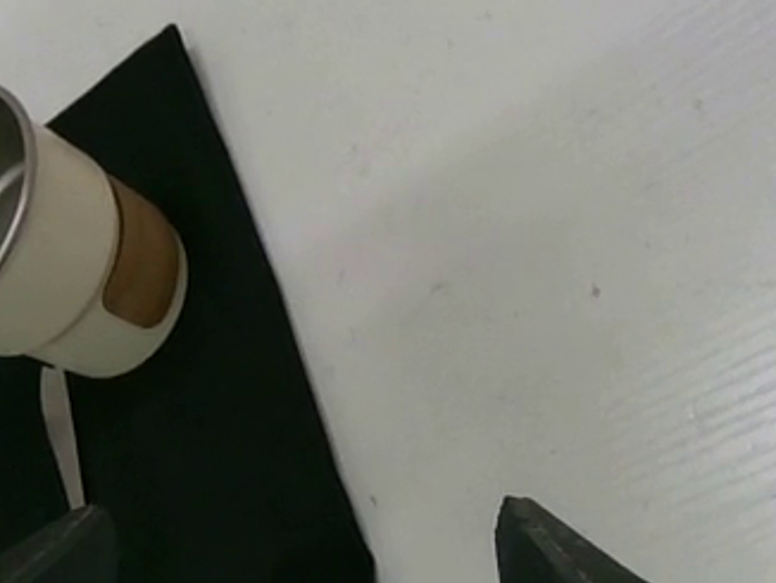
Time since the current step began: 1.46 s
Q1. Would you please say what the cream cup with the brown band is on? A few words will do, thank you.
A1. On a black mat or cloth

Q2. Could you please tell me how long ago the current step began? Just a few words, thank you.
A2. 1.46 s ago

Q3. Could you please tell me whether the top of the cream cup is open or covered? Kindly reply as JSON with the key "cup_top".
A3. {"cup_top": "open"}

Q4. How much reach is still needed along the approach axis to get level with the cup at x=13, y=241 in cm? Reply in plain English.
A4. Counting only the direction the gripper points, the cup at x=13, y=241 is ahead of the jaw tips by 11.5 centimetres.

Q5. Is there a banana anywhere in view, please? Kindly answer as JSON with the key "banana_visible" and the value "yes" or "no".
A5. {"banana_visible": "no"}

